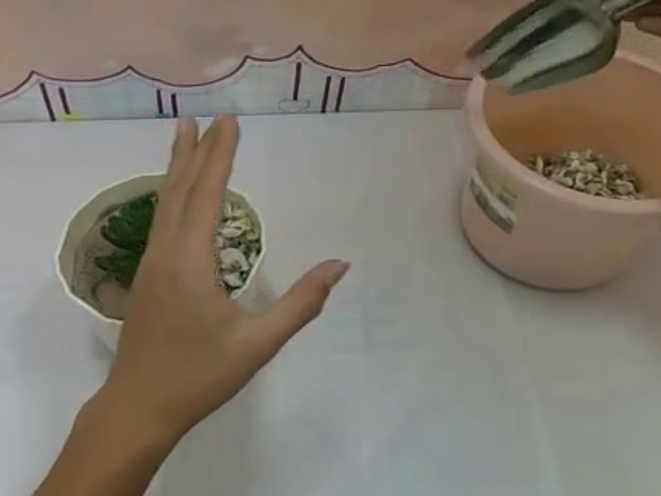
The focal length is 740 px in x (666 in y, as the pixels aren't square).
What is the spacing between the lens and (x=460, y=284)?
24.70 inches

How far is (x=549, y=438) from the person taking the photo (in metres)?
0.547

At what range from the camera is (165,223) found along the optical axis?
379 millimetres

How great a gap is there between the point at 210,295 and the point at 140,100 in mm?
412

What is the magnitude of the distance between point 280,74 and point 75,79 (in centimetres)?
19.1

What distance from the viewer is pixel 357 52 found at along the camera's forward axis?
2.194 feet

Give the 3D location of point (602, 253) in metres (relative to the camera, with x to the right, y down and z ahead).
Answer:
(0.212, 0.004, 0.579)

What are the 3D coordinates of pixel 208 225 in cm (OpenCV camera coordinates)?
(-6.0, -1.3, 36.7)

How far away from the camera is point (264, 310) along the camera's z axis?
0.360 m

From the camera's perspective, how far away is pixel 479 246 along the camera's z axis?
627mm

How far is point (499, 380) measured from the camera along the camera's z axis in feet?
1.876

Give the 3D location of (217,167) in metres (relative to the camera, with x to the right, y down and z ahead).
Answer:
(-0.058, -0.046, 0.378)

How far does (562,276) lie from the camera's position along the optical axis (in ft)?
1.954

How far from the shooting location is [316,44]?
65.5cm
